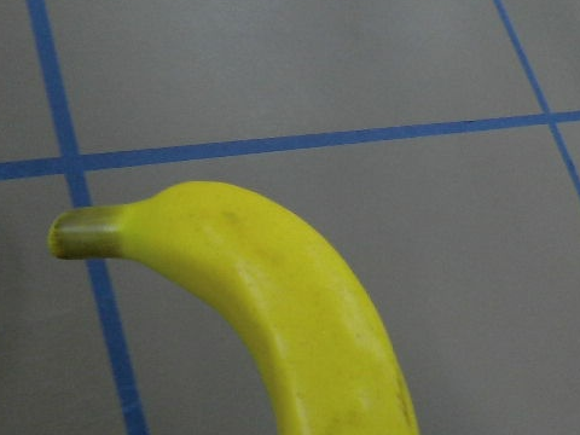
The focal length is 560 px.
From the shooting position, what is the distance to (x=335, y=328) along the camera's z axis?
0.127m

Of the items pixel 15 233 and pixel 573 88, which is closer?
pixel 15 233

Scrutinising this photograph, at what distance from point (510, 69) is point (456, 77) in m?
0.068

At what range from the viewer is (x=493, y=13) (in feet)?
1.684

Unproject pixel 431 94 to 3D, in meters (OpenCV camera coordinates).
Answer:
(0.115, -0.099, 0.450)

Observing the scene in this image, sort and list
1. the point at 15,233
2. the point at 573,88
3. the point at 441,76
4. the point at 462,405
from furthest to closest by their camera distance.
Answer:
the point at 573,88
the point at 441,76
the point at 462,405
the point at 15,233

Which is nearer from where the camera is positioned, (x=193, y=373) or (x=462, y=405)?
(x=193, y=373)

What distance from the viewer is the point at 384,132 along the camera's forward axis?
1.380 feet

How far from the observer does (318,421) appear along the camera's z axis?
118mm

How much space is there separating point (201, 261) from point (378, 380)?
5.2 centimetres

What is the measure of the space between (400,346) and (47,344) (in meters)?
0.210

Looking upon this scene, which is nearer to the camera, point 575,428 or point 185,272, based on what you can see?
point 185,272

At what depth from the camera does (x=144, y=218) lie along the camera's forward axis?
15.7cm

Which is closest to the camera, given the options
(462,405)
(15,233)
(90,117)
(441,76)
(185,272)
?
(185,272)

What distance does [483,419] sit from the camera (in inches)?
14.49

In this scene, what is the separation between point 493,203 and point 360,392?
35.2 centimetres

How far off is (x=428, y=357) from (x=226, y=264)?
0.267 meters

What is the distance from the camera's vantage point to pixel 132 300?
31.2 centimetres

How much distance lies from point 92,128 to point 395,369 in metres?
0.264

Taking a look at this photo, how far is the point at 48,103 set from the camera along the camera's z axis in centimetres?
33.0

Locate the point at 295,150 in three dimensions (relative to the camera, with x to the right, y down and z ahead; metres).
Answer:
(0.004, -0.046, 0.383)

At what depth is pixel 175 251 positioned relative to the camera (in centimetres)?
14.7

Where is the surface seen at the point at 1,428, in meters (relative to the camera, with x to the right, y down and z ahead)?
(-0.137, 0.100, 0.270)
